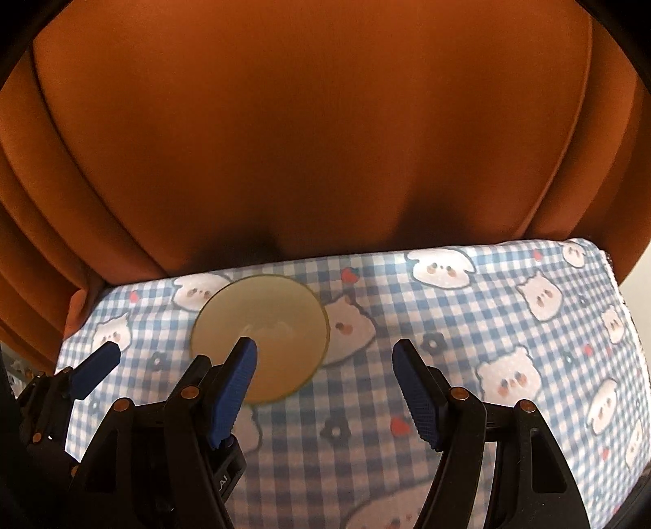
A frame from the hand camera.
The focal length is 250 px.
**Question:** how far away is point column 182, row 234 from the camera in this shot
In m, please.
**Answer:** roughly 0.275 m

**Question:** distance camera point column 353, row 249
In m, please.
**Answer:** roughly 0.334 m

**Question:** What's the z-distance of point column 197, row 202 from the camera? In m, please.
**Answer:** roughly 0.242 m

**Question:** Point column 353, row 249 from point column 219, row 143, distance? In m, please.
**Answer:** roughly 0.215 m

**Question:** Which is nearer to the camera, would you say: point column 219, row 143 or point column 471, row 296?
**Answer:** point column 219, row 143

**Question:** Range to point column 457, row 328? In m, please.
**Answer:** roughly 0.261 m

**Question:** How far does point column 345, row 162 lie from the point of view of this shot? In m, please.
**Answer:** roughly 0.225 m

